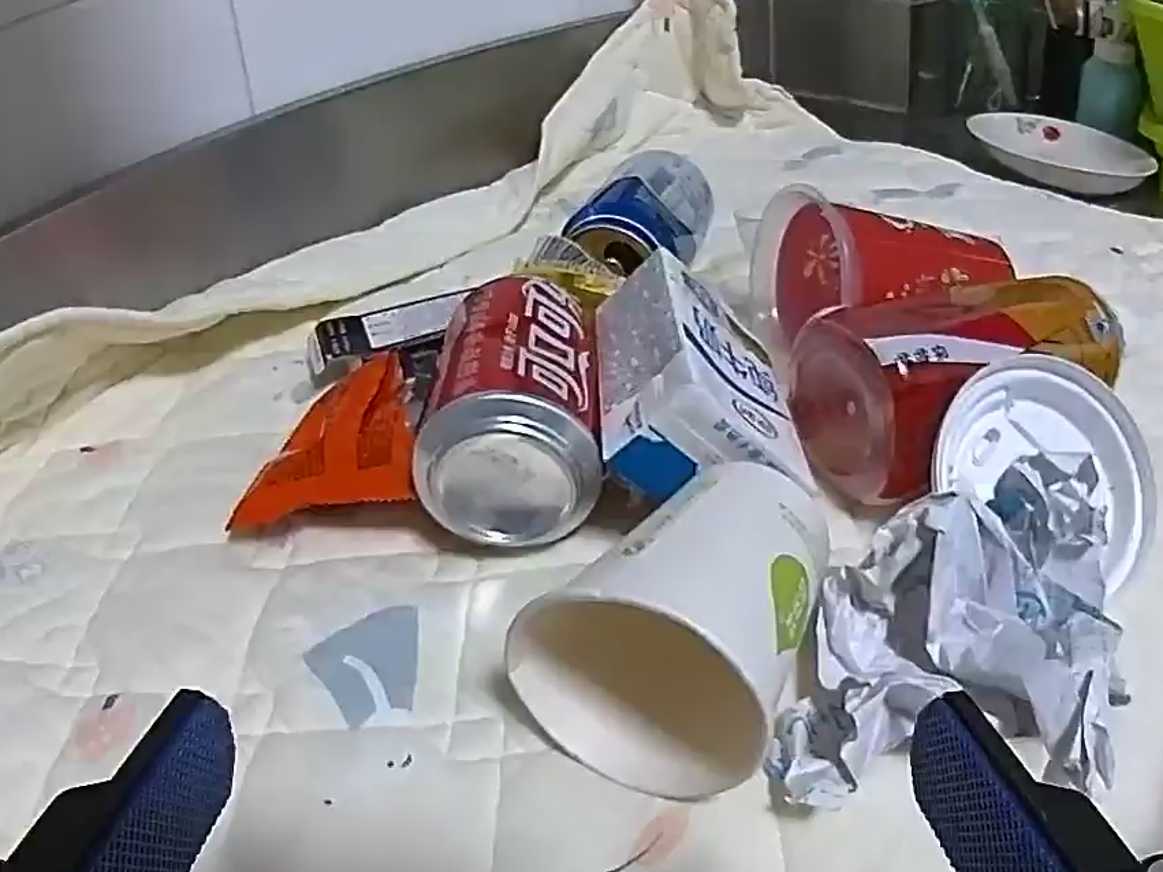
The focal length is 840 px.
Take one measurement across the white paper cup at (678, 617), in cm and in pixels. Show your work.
Physical span ≈ 6.0 cm
Endpoints: (622, 544), (770, 737)
Apparent span = sqrt((770 - 622)^2 + (737 - 544)^2) = 243 px
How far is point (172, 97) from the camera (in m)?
0.417
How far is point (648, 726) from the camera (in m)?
0.223
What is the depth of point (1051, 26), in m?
0.740
